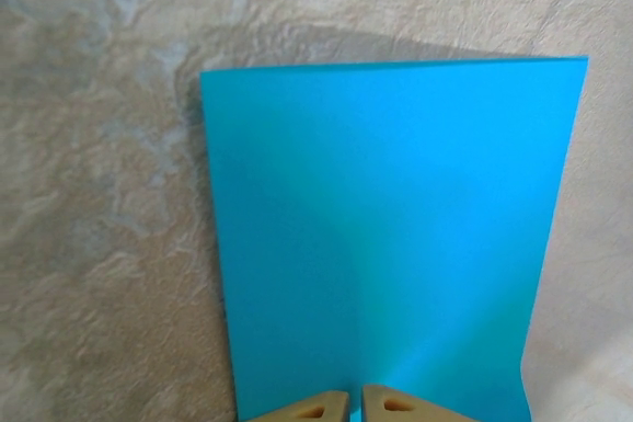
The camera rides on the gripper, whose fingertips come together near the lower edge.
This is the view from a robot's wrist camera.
Q: Sideways move to line up with the sheet located at (383, 207), please. Use a full sentence.
A: Relative to the jaws, the side-to-side position of the sheet located at (383, 207) is 6 mm right.
Q: In the wrist camera, up or down from the end effector centerline, how far is the sheet located at (383, 207)? Use a full sentence.
A: The gripper's vertical error to the sheet located at (383, 207), expressed in its own frame, is 44 mm up.
